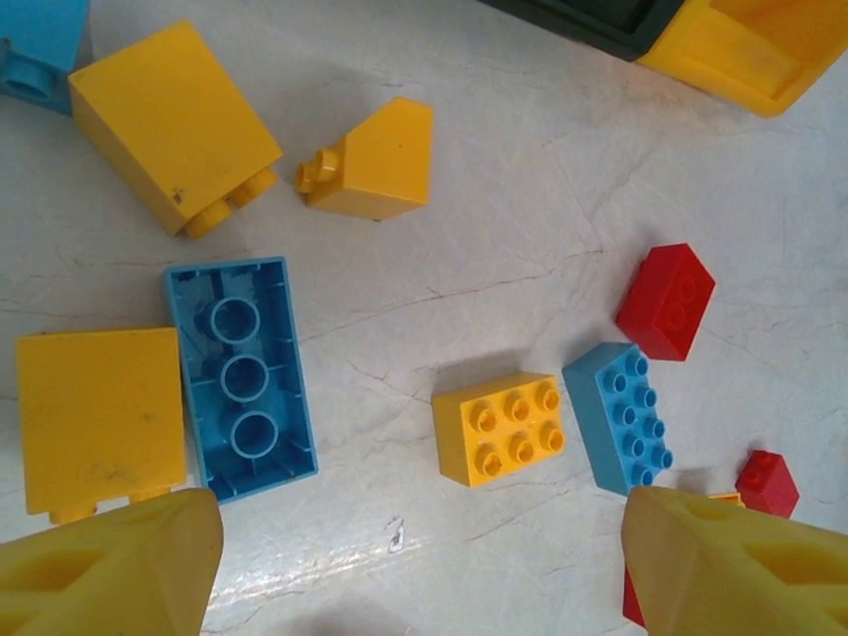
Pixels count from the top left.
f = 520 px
[INFO] the small blue brick at (43, 32) forward separation from the jaw tips along the gripper's axis (millimeters): 59
[INFO] horizontal and vertical gripper correction for the small blue brick at (43, 32) (millimeters; use signs: + is right and up): (-81, 79)
[INFO] the blue lego at (614, 398) depth along approach from the jaw tips (millimeters): 122
[INFO] the yellow brick at (498, 427) forward offset from the gripper tips along the gripper's axis (millimeters): 85
[INFO] the yellow brick at (498, 427) lateral offset from the jaws (millimeters; positive means right): 29
[INFO] the blue lego at (614, 398) sideways distance from gripper (millimeters; use signs: + is right): 86
